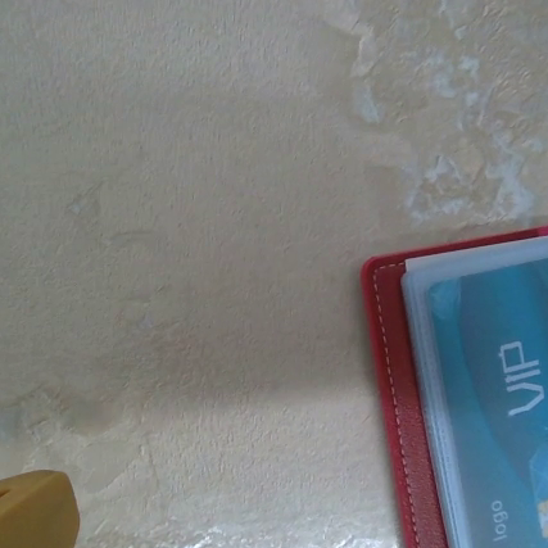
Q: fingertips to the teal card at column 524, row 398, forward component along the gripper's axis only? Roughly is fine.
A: Still 5 cm.
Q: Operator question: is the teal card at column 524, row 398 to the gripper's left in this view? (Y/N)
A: N.
